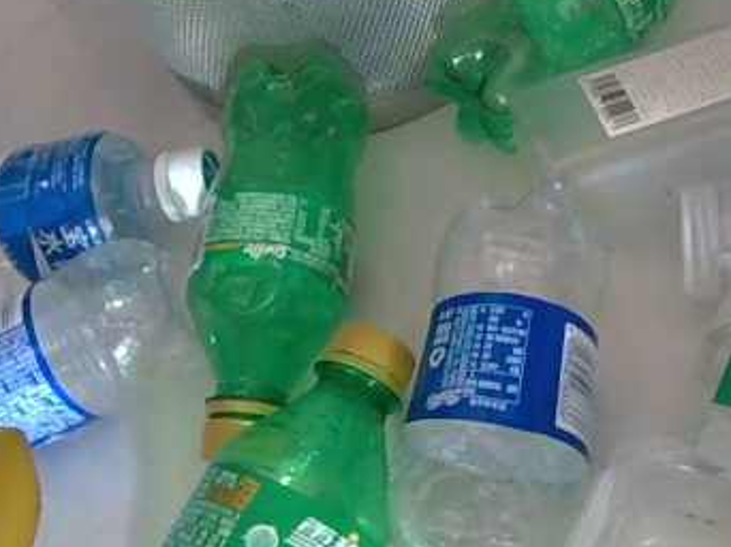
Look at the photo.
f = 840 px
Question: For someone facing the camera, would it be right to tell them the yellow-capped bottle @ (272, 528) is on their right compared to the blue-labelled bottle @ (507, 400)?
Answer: yes

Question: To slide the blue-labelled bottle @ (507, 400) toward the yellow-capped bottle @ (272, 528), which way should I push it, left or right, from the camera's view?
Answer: left

